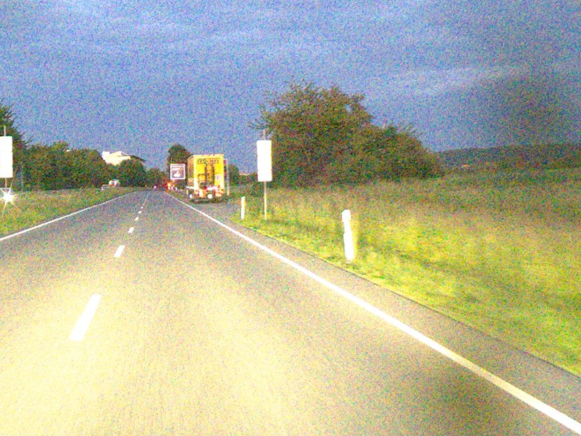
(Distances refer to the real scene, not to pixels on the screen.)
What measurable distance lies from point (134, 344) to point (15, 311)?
304 cm

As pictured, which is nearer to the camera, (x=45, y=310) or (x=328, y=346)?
(x=328, y=346)

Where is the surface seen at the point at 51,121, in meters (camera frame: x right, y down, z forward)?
(-10.35, -3.97, 43.01)

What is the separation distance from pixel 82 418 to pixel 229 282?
955cm

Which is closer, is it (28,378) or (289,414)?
(289,414)

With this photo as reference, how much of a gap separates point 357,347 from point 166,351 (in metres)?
1.86

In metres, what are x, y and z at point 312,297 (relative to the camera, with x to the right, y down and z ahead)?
(0.30, 1.06, 14.28)

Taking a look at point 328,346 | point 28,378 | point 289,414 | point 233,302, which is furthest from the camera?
point 233,302

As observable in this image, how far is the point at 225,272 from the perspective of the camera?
18201 millimetres

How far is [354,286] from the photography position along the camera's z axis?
15774 mm

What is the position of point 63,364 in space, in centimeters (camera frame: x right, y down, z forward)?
(-199, 123, 877)

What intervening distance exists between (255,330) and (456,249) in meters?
9.47

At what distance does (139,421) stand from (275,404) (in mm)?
1054

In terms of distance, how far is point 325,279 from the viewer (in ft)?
55.3

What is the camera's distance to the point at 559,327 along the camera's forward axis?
36.2 ft

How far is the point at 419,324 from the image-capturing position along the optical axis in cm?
1156

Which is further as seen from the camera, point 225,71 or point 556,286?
point 225,71

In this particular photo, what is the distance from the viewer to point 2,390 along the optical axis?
7.56m

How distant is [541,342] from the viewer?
1029cm

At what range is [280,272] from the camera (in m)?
18.3

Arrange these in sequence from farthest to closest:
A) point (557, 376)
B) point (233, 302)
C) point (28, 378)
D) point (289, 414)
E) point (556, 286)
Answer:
point (556, 286) → point (233, 302) → point (557, 376) → point (28, 378) → point (289, 414)

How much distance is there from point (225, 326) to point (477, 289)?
505 centimetres

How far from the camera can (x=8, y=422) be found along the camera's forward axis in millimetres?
6563
